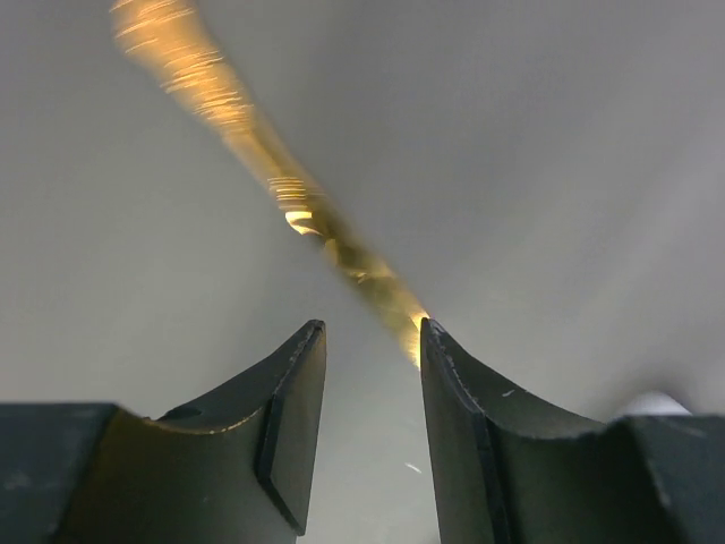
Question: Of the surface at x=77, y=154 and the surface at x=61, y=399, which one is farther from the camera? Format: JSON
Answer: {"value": "surface at x=61, y=399"}

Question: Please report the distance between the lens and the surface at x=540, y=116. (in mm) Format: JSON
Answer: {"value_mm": 204}

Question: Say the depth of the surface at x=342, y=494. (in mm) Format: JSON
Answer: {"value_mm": 266}

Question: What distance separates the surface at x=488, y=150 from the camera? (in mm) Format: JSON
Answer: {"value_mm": 208}

